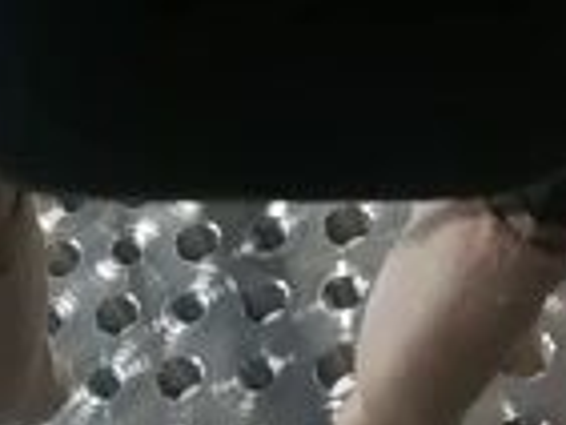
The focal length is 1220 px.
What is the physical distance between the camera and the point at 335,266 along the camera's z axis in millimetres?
211

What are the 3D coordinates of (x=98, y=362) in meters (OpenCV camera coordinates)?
(-0.033, 0.027, 0.214)

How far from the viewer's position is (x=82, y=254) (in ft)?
0.75

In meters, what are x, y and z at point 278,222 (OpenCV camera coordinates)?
(-0.001, 0.002, 0.220)

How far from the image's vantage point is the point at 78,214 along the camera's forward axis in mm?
236

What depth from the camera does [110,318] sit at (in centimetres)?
22.0

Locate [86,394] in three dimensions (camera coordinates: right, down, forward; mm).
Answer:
(-34, 32, 210)

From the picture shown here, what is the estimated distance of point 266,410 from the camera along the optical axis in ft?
0.65

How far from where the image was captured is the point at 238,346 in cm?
20.7

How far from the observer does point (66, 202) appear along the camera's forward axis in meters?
0.24

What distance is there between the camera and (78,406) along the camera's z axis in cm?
20.9

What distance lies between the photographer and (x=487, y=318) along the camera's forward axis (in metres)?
0.13

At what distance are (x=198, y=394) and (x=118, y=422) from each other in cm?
1.5
